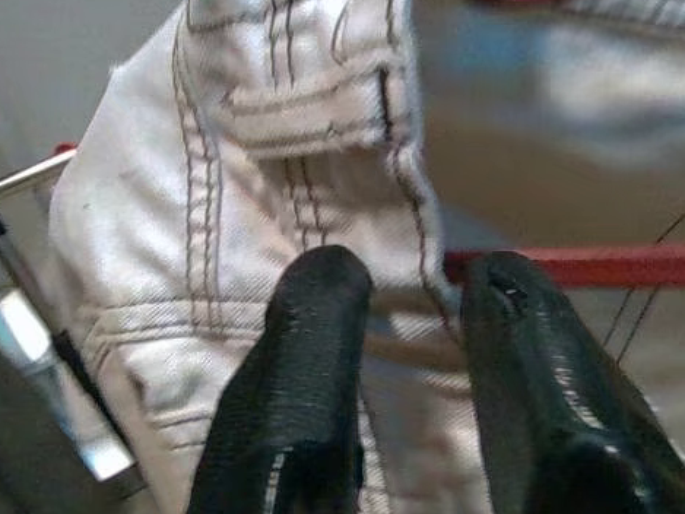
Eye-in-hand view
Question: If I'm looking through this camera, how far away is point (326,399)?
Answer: 66 mm.

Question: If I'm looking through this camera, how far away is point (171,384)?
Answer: 138 mm.

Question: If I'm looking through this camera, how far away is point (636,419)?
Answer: 64 mm.

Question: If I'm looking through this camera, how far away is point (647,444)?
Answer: 62 mm.

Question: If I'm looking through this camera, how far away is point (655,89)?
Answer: 113 mm.

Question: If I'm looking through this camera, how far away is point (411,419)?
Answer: 117 mm.

